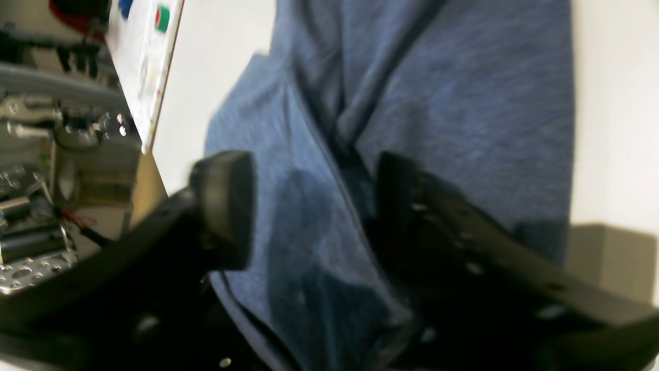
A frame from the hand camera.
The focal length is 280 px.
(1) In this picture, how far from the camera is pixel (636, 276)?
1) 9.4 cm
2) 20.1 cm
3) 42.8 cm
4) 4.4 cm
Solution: 1
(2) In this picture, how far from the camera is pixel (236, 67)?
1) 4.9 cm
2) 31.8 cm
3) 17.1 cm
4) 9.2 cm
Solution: 2
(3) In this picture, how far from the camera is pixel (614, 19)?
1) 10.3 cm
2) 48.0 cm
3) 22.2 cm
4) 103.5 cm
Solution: 1
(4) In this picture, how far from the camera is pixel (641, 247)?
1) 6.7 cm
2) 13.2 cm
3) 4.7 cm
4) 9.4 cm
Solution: 4
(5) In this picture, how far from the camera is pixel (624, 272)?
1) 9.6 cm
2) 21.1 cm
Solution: 1
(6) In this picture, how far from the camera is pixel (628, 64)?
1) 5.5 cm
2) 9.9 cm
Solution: 2
